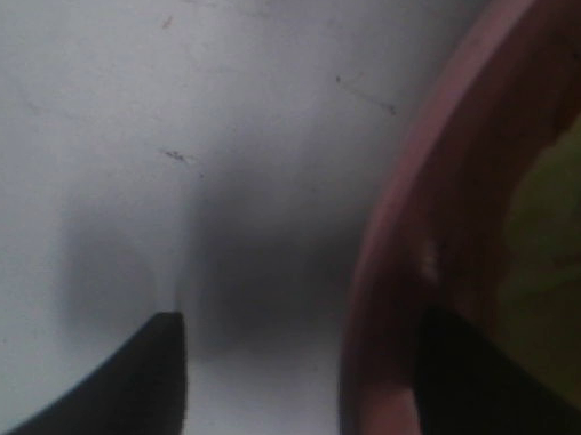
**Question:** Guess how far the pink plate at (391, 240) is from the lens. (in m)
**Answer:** ~0.11 m

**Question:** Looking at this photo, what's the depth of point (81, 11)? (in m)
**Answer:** ~0.11 m

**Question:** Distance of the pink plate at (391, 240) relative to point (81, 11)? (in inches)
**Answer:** ~3 in

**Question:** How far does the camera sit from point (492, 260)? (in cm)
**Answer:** ~11 cm

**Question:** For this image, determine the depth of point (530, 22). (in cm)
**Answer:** ~10 cm

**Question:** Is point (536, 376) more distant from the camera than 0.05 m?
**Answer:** yes

